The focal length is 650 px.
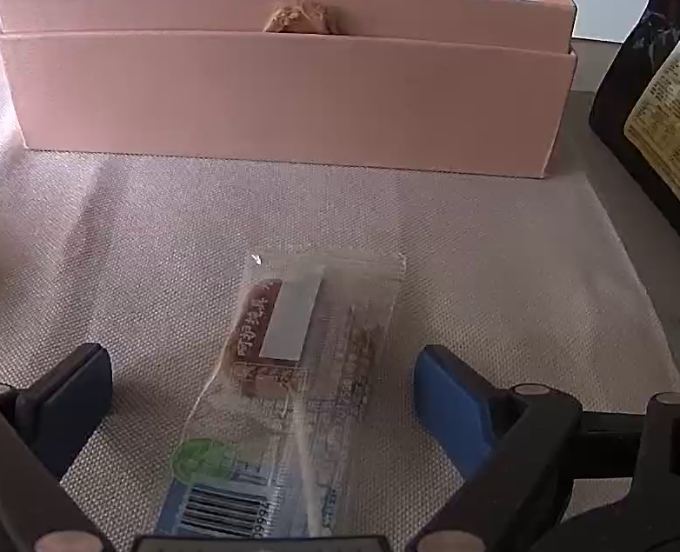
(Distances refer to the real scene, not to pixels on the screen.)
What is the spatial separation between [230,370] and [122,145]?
10.6 cm

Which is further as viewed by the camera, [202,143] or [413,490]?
[202,143]

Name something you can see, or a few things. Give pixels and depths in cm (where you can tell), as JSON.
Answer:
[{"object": "pink box", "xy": [287, 103], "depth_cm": 20.9}, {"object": "white cloth", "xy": [164, 225], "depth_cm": 20.1}, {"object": "clear-wrapped bar", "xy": [296, 374]}]

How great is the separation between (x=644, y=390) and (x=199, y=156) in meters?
0.166

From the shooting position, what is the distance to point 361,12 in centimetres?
18.8

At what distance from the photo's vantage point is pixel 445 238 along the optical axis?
0.204 m

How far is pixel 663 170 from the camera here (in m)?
0.397

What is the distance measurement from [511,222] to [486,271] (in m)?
0.027

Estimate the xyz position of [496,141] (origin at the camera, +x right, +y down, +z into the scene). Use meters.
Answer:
(0.055, -0.046, 0.218)

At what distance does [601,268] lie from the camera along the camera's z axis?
7.75 inches

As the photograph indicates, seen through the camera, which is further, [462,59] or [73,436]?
[462,59]

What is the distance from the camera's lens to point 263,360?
156 mm

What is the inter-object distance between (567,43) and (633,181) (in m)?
0.278

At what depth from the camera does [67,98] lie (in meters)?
0.208

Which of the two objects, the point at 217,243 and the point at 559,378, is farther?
the point at 217,243

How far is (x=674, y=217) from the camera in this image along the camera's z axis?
0.387 m

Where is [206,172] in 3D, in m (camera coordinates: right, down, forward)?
(-0.046, -0.036, 0.221)

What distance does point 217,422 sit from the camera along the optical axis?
153 mm
